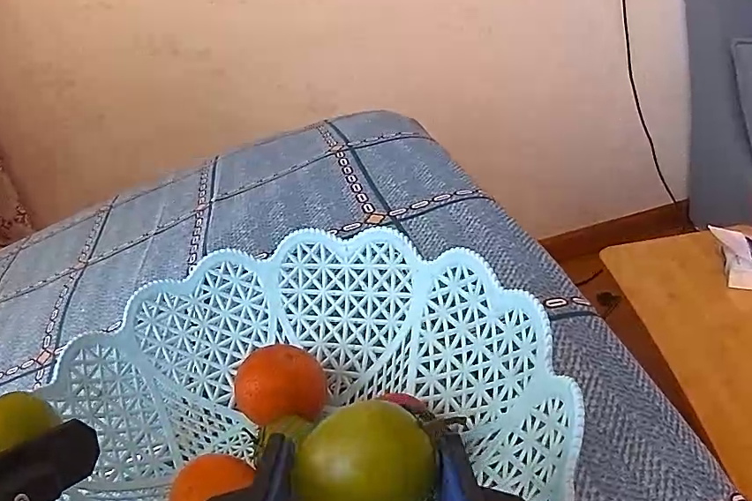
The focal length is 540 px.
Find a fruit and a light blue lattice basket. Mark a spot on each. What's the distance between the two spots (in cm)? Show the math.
Fruit: pixel (364, 467), depth ≈ 10.7 cm
Light blue lattice basket: pixel (437, 332), depth ≈ 21.9 cm
Gap in the image plane ≈ 3.9 cm
Depth gap = 21.9 - 10.7 = 11.2 cm
Straight-line distance = √(gap in the image plane² + depth gap²) = √(3.9² + 11.2²) = 11.9 cm
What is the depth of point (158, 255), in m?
0.40
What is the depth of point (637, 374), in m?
0.21
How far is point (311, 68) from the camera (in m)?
1.08
